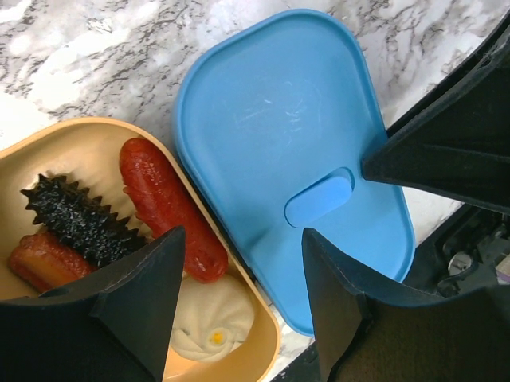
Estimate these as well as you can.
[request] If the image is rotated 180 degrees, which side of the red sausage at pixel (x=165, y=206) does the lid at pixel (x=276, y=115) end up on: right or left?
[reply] Left.
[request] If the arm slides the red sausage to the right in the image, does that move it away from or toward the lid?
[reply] Toward.
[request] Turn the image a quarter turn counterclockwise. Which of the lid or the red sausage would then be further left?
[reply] The lid.
